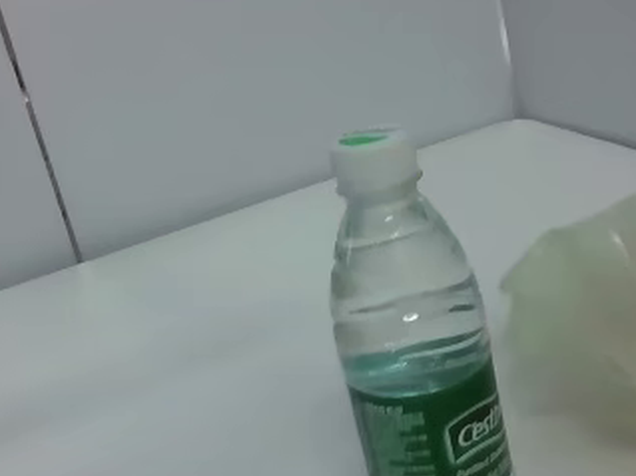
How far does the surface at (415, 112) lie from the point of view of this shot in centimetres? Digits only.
104.9
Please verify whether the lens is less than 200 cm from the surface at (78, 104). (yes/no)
Yes.
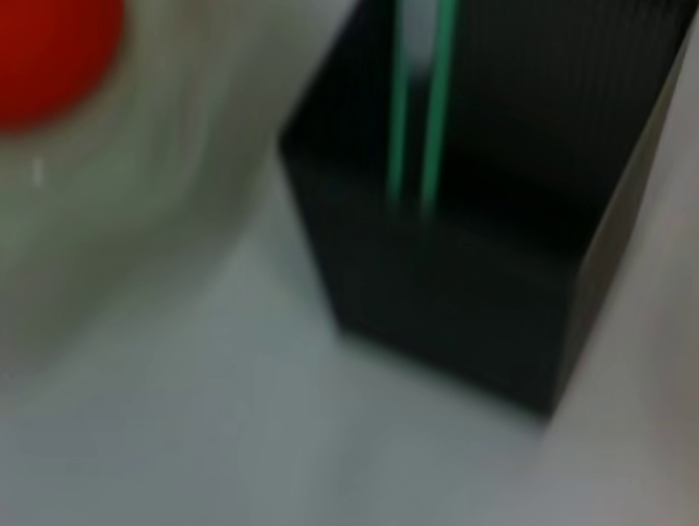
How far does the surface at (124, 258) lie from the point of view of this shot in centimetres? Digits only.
35.7
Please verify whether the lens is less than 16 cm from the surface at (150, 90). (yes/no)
No.
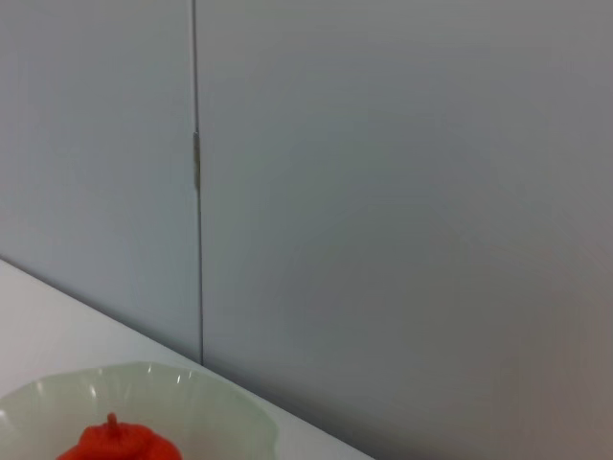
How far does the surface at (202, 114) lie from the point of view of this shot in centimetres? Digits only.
45.0
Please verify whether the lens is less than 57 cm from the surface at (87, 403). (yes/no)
Yes.
